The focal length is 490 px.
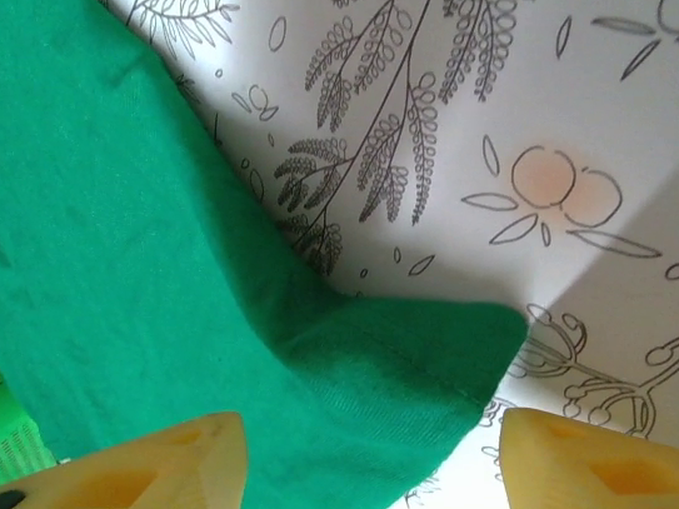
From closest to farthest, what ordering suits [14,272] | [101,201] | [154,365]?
[101,201] → [154,365] → [14,272]

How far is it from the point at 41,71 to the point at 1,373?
0.475 meters

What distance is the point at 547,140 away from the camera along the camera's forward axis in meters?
0.073

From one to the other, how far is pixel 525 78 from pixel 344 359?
6.2cm

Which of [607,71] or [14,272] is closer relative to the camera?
[607,71]

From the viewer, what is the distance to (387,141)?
0.093 meters

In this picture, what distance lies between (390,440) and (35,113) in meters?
0.185

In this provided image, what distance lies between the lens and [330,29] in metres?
0.091

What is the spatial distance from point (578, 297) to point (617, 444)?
24 millimetres

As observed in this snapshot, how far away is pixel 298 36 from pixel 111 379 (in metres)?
0.257

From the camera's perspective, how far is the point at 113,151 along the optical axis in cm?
16.2

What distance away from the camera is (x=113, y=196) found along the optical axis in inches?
7.14

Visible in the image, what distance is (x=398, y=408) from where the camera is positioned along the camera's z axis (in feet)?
0.310

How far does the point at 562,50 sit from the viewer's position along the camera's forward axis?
0.217ft

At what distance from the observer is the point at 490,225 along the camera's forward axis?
3.40 inches

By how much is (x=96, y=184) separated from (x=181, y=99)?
76mm

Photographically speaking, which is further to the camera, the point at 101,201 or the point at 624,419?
the point at 101,201

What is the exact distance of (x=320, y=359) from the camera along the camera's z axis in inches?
4.02

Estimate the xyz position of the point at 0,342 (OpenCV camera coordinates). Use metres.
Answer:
(-0.313, 0.081, 0.467)

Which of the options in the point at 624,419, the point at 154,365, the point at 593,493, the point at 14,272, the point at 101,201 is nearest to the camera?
the point at 593,493

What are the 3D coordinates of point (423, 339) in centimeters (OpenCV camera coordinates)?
(1.7, 1.7, 9.6)

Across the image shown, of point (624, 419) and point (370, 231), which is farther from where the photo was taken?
point (370, 231)

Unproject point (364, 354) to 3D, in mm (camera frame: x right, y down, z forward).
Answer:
(5, 20, 98)
